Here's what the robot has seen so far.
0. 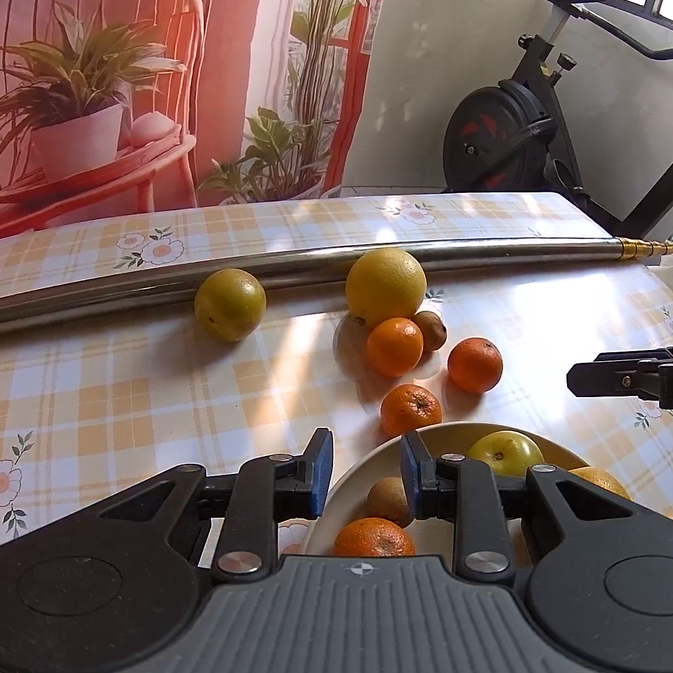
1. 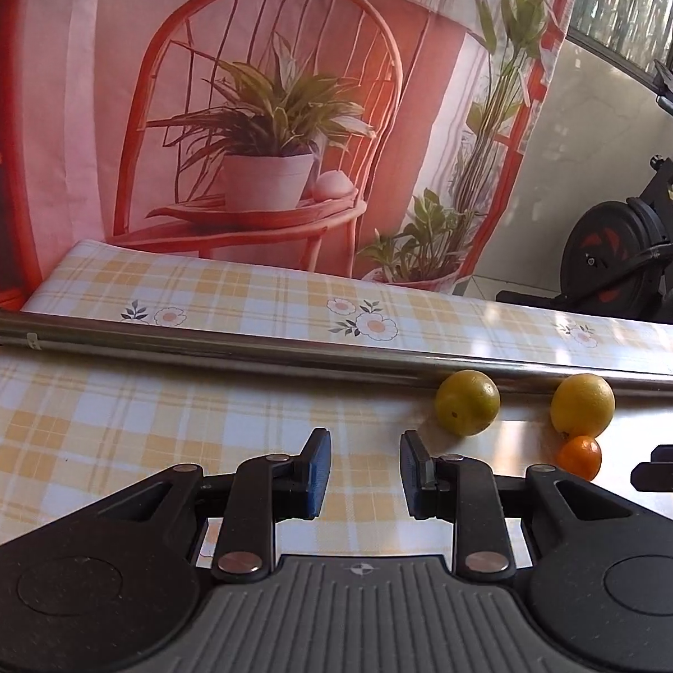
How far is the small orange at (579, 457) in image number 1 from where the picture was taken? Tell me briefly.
26.8 centimeters.
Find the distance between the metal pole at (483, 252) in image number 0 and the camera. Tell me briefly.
36.6 centimeters or so.
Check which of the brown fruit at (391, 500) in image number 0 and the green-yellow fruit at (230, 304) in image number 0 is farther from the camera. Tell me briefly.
That's the green-yellow fruit.
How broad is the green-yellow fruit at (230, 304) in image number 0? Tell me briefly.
Just about 4.6 centimeters.
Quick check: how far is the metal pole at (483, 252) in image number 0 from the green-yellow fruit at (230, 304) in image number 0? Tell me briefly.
Roughly 23.3 centimeters in a straight line.
